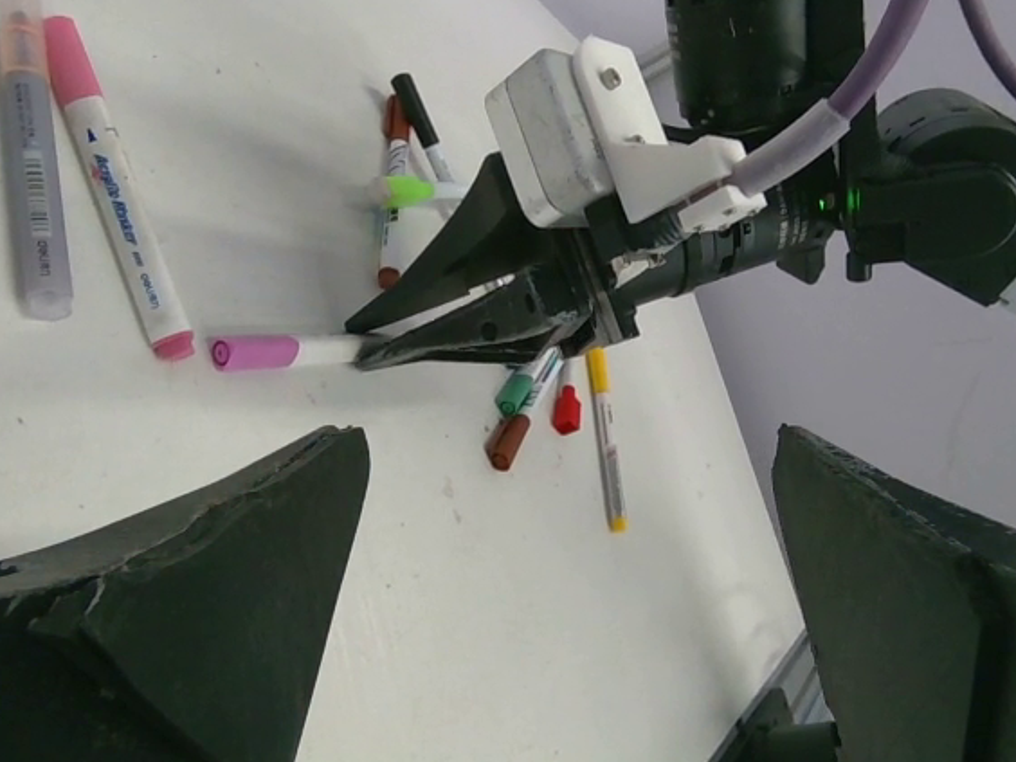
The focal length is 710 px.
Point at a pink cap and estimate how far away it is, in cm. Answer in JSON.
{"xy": [69, 65], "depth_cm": 23.3}
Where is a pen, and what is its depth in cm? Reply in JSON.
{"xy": [29, 128], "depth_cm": 21.4}
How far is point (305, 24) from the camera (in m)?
0.369
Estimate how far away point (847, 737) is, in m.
0.107
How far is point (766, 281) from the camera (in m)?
0.853
